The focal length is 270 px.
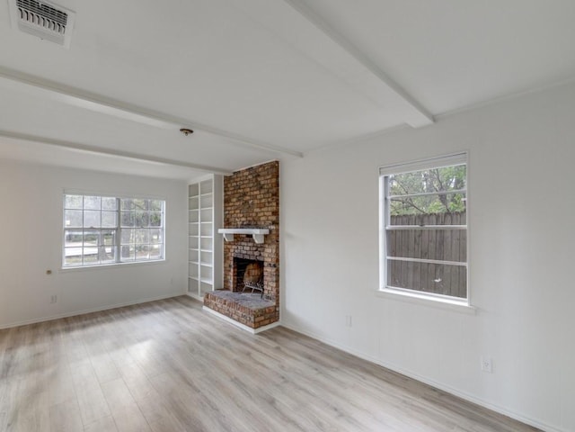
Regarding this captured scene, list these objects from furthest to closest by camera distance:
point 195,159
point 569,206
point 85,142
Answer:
point 195,159 > point 85,142 > point 569,206

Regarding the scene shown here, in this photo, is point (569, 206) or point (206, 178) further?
point (206, 178)

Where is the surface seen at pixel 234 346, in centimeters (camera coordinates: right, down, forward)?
(-69, 168, 351)

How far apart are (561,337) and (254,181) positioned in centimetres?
402

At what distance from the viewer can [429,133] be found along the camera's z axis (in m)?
2.69

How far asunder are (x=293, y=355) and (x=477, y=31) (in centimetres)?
334

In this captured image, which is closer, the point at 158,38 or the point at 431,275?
the point at 158,38

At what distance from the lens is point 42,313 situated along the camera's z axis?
4473mm

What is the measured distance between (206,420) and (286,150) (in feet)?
9.99

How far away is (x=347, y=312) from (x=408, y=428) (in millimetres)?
1362

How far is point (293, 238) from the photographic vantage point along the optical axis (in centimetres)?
408

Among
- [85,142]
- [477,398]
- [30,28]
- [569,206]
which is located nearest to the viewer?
[30,28]

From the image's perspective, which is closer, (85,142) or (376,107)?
(376,107)

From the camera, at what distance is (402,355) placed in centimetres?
286

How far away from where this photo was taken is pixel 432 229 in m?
2.78

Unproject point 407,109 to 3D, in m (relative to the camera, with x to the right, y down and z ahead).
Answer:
(1.02, -0.91, 2.31)

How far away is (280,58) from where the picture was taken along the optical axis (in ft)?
5.53

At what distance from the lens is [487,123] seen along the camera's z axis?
2.35 m

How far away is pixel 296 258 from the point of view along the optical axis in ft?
13.2

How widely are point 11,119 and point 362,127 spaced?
343cm

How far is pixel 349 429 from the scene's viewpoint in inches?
82.0

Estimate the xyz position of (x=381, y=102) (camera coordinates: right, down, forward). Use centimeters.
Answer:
(76, -92, 219)

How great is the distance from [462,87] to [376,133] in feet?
3.41
